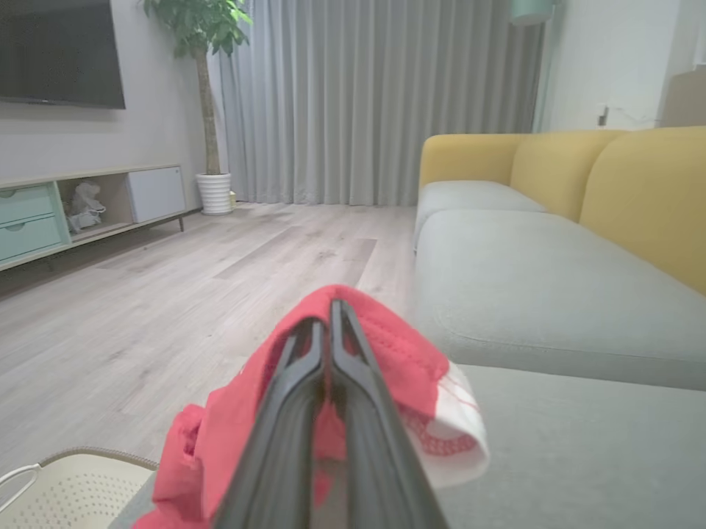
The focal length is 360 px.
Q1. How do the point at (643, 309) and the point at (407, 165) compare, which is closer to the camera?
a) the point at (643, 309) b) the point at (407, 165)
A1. a)

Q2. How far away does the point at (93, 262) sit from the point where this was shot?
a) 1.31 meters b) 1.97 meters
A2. b)

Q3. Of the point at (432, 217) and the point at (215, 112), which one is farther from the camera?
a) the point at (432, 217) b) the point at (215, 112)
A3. b)

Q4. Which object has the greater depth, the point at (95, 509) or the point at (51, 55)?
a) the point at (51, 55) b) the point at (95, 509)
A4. a)

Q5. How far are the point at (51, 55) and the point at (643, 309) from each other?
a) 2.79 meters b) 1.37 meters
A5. a)

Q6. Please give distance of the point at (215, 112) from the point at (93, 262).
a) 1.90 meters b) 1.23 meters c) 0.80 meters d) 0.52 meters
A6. a)

